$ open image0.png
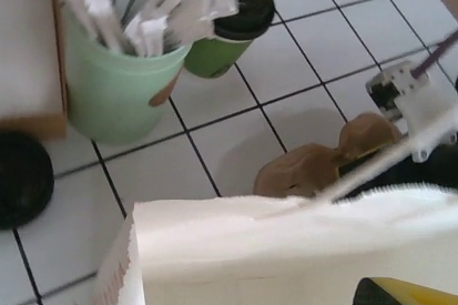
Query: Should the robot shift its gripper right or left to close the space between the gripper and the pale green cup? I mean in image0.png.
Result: left
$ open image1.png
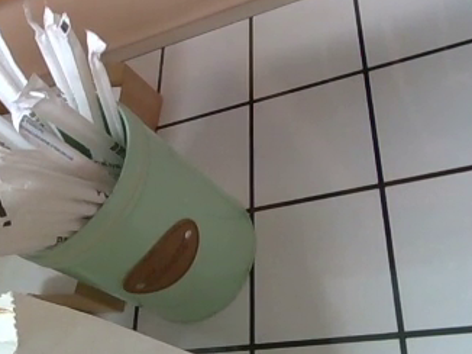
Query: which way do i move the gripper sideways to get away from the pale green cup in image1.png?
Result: right
